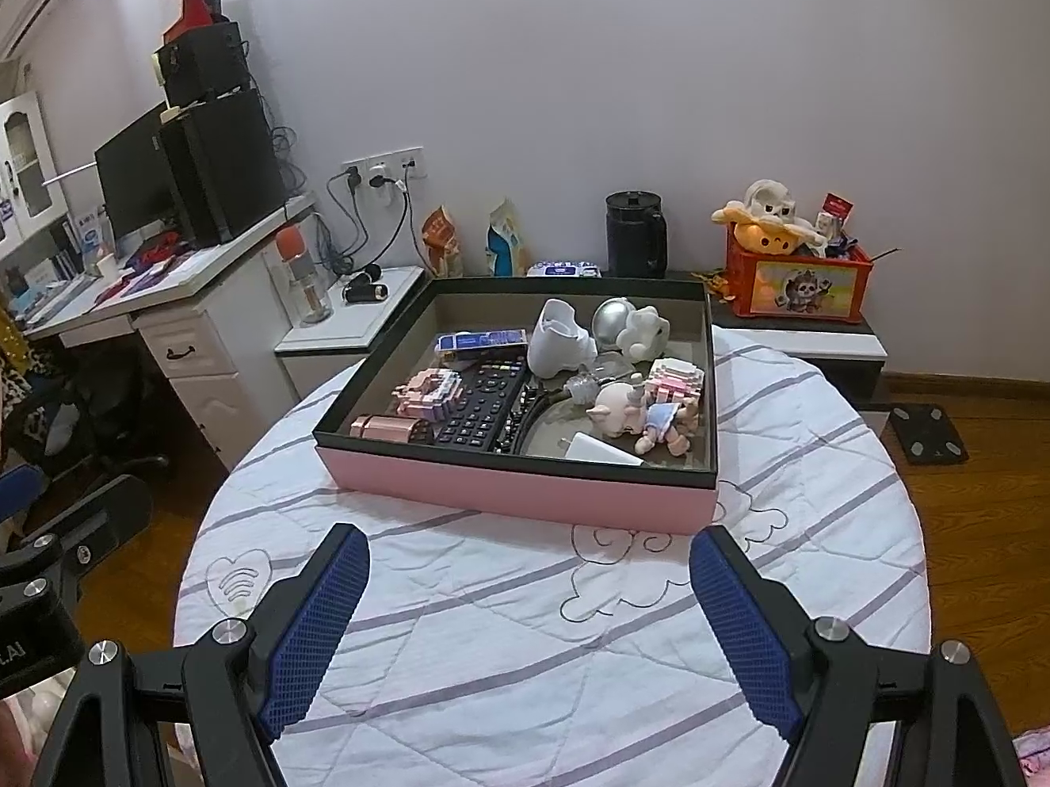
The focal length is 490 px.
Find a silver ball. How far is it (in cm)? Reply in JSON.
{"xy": [612, 319], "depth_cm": 42.2}
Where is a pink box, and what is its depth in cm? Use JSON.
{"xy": [521, 492], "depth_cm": 30.7}
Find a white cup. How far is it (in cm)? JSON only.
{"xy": [556, 338], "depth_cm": 39.3}
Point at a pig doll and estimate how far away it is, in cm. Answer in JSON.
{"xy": [628, 413], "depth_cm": 33.8}
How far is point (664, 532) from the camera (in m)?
0.299
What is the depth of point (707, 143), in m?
0.990
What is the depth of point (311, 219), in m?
1.250
